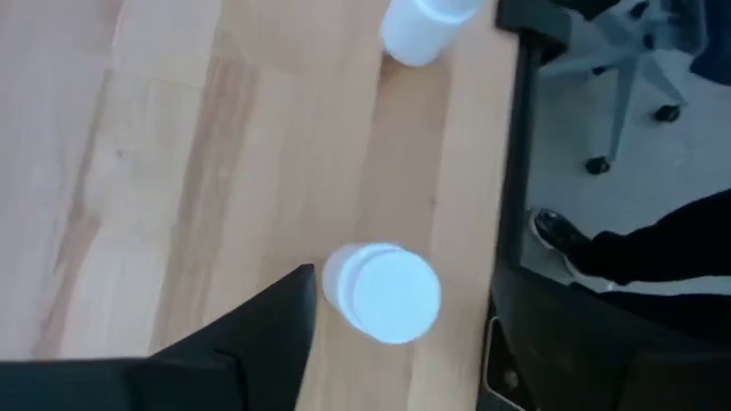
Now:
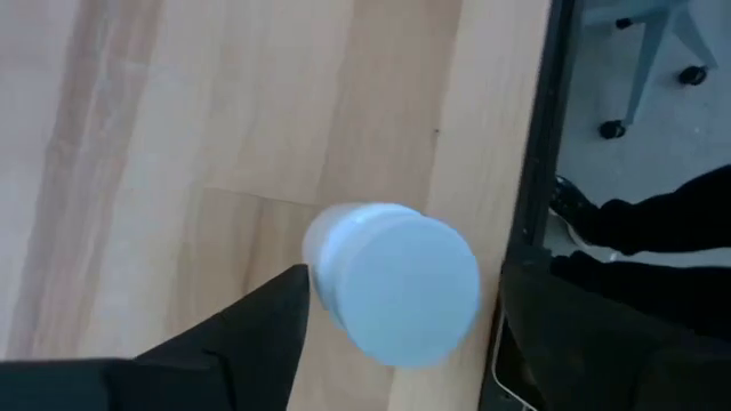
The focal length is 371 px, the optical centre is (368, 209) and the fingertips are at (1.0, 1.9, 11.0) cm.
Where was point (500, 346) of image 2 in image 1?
[490, 360]
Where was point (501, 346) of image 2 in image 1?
[490, 357]
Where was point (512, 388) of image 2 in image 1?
[502, 393]
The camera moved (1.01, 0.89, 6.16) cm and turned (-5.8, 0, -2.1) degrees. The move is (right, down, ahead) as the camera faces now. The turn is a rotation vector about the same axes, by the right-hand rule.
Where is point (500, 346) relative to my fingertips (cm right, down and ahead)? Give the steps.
In image 1: (490, 360)
Lens distortion: small
With the camera's turn undone = (490, 360) rotated by (5.8, 0, 2.1) degrees = (481, 322)
Disparity in y = 322 - 346 = -24 px
Pixels from centre = 322 - 209 = 113 px
Depth = (focal length * move down - pixels from centre * move ahead) / disparity = (371 * 0.89 - 113 * 6.16) / (-24) = (330.19 - 696.08) / (-24) = -365.89 / (-24) = 15.2 cm
Right of the camera = (x - centre x) * depth / focal length = (500 - 368) * 15.2 / 371 = 5.4 cm
Down from the camera = (y - centre y) * depth / focal length = (346 - 209) * 15.2 / 371 = 5.6 cm
From the fingertips = (right, down, depth) - fingertips = (5.4, 5.6, 15.2) - (1.0, 1.9, 11.0) = (4.4, 3.7, 4.2) cm
Between the fingers? no
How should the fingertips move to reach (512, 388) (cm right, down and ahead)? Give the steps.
In image 1: (502, 393)
Lens distortion: small
With the camera's turn undone = (502, 393) rotated by (5.8, 0, 2.1) degrees = (490, 353)
Disparity in y = 353 - 388 = -35 px
Pixels from centre = 353 - 209 = 144 px
Depth = (focal length * move down - pixels from centre * move ahead) / disparity = (371 * 0.89 - 144 * 6.16) / (-35) = (330.19 - 887.04) / (-35) = -556.85 / (-35) = 15.9 cm
Right of the camera = (x - centre x) * depth / focal length = (512 - 368) * 15.9 / 371 = 6.2 cm
Down from the camera = (y - centre y) * depth / focal length = (388 - 209) * 15.9 / 371 = 7.7 cm
From the fingertips = (right, down, depth) - fingertips = (6.2, 7.7, 15.9) - (1.0, 1.9, 11.0) = (5.2, 5.8, 4.9) cm
Between the fingers? no
